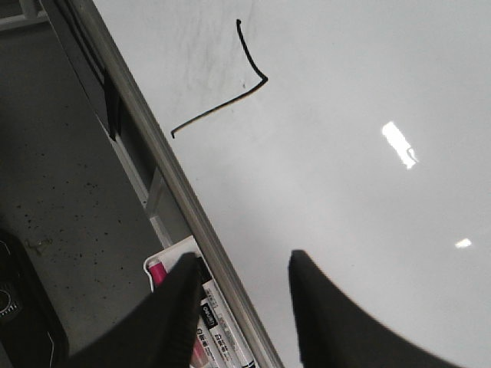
Which way should the camera pan to push the marker at (157, 271) out of the frame as quickly as possible: left or right?
=> right
To push the whiteboard at (351, 160) off the nearer of the photo's left and right edges, which side of it do I poke, right or left?
=> left
